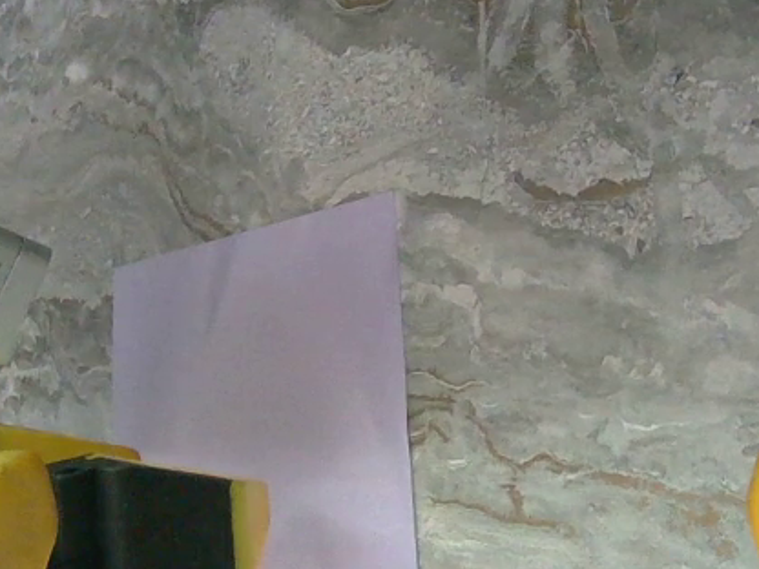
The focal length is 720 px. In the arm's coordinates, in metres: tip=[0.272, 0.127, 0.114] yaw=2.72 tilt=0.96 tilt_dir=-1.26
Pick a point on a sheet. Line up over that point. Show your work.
Sheet: at (274, 378)
Spot straight below the gripper: (701, 424)
Offset right in the picture ≈ -0.158 m
Offset up in the picture ≈ 0.012 m
Picture right, in the arm's axes = (cos(yaw), sin(yaw)) = (cos(2.72), sin(2.72)) = (-0.912, 0.409)
Picture up, in the arm's axes = (-sin(yaw), cos(yaw)) = (-0.409, -0.912)
Move = offset right · picture right + offset up · picture up = -0.158 · (-0.912, 0.409) + 0.012 · (-0.409, -0.912) = (0.139, -0.076) m
New position = tip + move = (0.272, 0.127) + (0.139, -0.076) = (0.411, 0.051) m
Length of the move = √(0.139² + (-0.076)²) = 0.158 m
Lined up already (within 0.02 m)? 0.158 ≥ 0.02, so no
